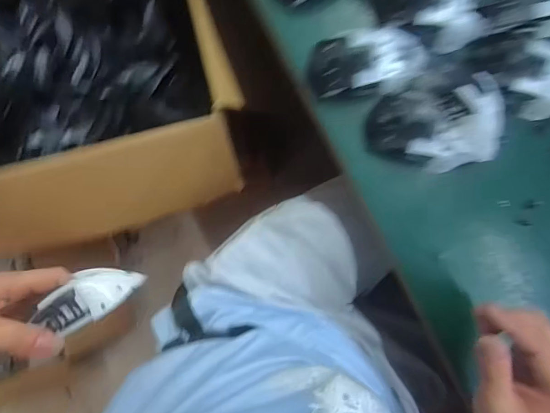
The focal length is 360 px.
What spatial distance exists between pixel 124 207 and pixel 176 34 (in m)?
0.31

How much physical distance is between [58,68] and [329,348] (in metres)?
0.60

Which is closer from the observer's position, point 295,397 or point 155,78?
point 295,397

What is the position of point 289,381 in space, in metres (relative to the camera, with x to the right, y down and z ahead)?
(0.013, 0.153, 0.316)

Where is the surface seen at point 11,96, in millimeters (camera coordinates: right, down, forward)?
(-418, -174, 582)

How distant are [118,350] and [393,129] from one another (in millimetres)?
1029

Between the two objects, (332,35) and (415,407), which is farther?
(415,407)

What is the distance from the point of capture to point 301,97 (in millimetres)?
392

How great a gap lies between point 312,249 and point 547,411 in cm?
25.8

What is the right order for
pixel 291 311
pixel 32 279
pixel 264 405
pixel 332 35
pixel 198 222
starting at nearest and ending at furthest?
1. pixel 264 405
2. pixel 32 279
3. pixel 332 35
4. pixel 291 311
5. pixel 198 222

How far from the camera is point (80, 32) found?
60.7 centimetres

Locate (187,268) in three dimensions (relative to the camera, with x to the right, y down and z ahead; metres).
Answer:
(-0.114, 0.081, 0.474)

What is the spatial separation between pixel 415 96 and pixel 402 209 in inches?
4.78

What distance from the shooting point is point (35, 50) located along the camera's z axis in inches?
23.30

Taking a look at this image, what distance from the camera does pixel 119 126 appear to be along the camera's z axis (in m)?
0.63

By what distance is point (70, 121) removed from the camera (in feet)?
2.03

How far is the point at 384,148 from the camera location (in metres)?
0.38

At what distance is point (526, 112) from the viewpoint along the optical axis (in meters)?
0.39

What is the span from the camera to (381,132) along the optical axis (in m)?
0.38

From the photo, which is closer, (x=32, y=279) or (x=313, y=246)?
(x=32, y=279)

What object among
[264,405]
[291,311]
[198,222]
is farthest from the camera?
[198,222]

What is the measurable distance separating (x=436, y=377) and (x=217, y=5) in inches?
22.44

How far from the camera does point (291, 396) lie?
297 millimetres
